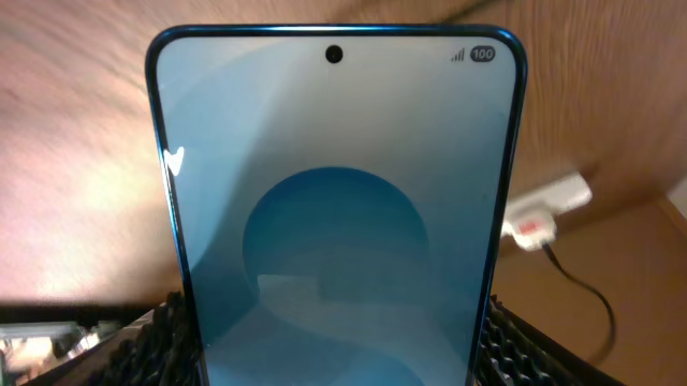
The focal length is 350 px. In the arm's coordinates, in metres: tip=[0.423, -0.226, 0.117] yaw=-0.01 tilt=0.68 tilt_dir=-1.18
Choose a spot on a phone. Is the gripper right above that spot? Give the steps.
Phone: at (335, 214)
Where the gripper would land: (340, 317)
Offset right in the image ≈ 0.005 m
Offset up in the image ≈ 0.029 m
Image right, in the arm's axes = (cos(yaw), sin(yaw)) = (cos(-0.01), sin(-0.01)) = (1.000, -0.010)
Image up, in the arm's axes = (-sin(yaw), cos(yaw)) = (0.010, 1.000)
Move = offset right * image right + offset up * image up = 0.005 * (1.000, -0.010) + 0.029 * (0.010, 1.000) = (0.005, 0.029) m
Target = tip + move = (0.423, -0.226) + (0.005, 0.029) = (0.428, -0.197) m
Distance to move = sqrt(0.005^2 + 0.029^2) = 0.029 m
Lined up (within 0.02 m)? 0.029 >= 0.02, so no
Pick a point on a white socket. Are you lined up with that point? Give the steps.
White socket: at (547, 209)
Where the gripper would land: (340, 317)
Offset right in the image ≈ 0.305 m
Offset up in the image ≈ -0.299 m (as if seen from straight overhead; perspective puts the point's pixel above the landing spot)
Image right, in the arm's axes = (cos(yaw), sin(yaw)) = (cos(-0.01), sin(-0.01)) = (1.000, -0.010)
Image up, in the arm's axes = (-sin(yaw), cos(yaw)) = (0.010, 1.000)
Move = offset right * image right + offset up * image up = 0.305 * (1.000, -0.010) + (-0.299) * (0.010, 1.000) = (0.302, -0.302) m
Target = tip + move = (0.423, -0.226) + (0.302, -0.302) = (0.725, -0.528) m
Distance to move = sqrt(0.302^2 + (-0.302)^2) = 0.427 m
Lined up (within 0.02 m)? 0.427 >= 0.02, so no
